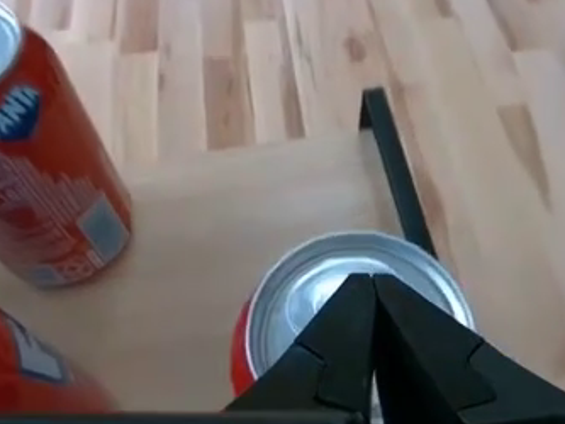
Question: Quick one: depth of the spot at (197, 241)?
A. 112.5 cm
B. 14.2 cm
C. 56.4 cm
D. 28.3 cm
Answer: D. 28.3 cm

Question: For this image, is the camera closer to the spot at (58, 33) or not, when compared with the spot at (194, 251)?
A. No
B. Yes
Answer: A. No

Question: How far does the spot at (396, 117) lie from the point of view of this shot?
A. 50.5 cm
B. 26.0 cm
Answer: A. 50.5 cm

